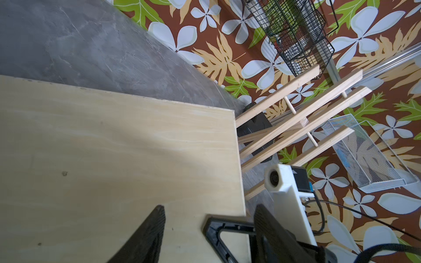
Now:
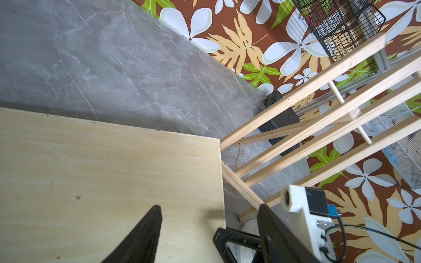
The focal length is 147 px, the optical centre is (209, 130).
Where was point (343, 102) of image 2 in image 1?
[295, 113]
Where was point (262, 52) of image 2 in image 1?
[241, 67]
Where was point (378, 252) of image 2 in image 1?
[337, 244]
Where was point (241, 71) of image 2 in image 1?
[222, 83]
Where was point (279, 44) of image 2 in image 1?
[255, 62]
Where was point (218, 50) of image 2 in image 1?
[202, 63]
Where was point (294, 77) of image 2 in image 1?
[269, 91]
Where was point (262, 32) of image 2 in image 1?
[241, 50]
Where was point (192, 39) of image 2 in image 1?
[178, 51]
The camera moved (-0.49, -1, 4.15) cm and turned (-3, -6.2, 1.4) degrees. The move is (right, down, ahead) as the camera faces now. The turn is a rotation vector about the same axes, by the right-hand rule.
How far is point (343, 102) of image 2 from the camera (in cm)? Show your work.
Same point in image 1: (295, 113)
Lens distortion: small
Without the rotation = (295, 113) rotated by (3, 6.2, -1.4) degrees = (318, 101)
Parallax in x = 318 − 343 = -25 px
Pixels from centre = 318 − 209 = 109 px
Depth = (focal length × move right − pixels from centre × move ahead) / parallax = (147 × (-0.49) − 109 × 4.15) / (-25) = (-72.03 − 452.35) / (-25) = -524.38 / (-25) = 21.0 cm
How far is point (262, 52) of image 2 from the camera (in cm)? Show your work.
Same point in image 1: (241, 67)
Lens distortion: small, but non-square pixels can throw off triangulation
Estimated depth ≈ 58.5 cm
